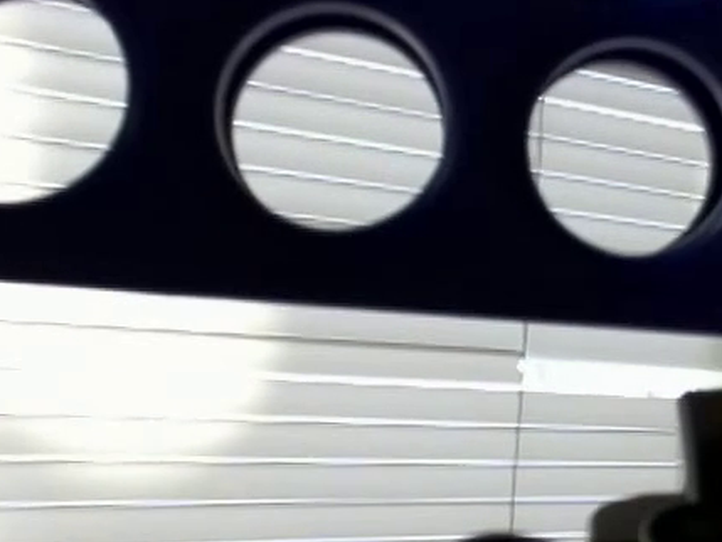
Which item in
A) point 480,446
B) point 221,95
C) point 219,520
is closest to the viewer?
point 221,95

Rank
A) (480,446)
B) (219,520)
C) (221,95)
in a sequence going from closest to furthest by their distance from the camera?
1. (221,95)
2. (219,520)
3. (480,446)

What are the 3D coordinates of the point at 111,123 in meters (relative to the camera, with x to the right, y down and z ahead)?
(-0.113, -0.069, 0.625)

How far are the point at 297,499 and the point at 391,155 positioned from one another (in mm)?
186

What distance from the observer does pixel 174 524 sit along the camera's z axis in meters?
0.633

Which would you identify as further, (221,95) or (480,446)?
(480,446)

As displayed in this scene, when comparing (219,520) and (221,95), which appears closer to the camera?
(221,95)

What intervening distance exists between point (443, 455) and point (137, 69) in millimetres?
550

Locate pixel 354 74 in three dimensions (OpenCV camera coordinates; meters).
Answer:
(-0.002, -0.102, 0.662)

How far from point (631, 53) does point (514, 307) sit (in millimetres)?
36

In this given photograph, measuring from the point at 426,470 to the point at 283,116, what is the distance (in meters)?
0.202

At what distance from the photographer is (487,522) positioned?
0.691 m

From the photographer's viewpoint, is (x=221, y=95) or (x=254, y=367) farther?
(x=254, y=367)

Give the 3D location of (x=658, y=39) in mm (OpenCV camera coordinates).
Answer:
(36, -29, 149)

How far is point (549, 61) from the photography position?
14.9cm

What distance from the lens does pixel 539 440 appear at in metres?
0.702

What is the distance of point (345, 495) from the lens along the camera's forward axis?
662 mm

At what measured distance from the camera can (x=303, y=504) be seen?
2.147 ft

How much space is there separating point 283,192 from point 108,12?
0.501m

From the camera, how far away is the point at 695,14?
0.149 metres

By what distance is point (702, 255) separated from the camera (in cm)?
14.8

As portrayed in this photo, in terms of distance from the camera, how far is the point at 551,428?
0.704 m

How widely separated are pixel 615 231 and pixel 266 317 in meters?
0.211
